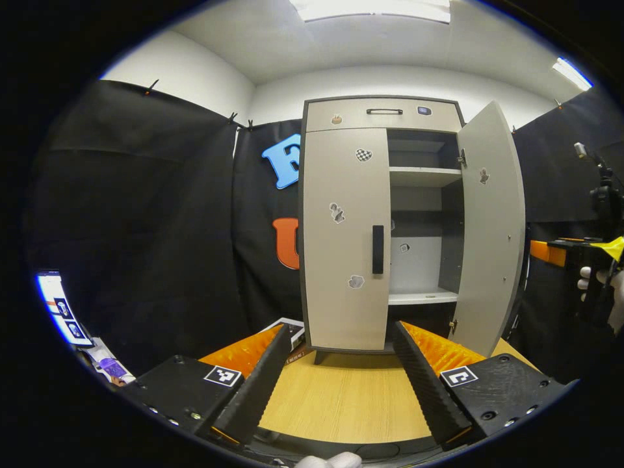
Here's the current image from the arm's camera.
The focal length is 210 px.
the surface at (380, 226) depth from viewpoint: 52.1 cm
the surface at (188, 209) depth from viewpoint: 87.6 cm
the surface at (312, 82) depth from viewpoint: 138.9 cm
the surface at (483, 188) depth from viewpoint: 35.6 cm
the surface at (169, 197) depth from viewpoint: 78.3 cm
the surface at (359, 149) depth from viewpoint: 54.5 cm
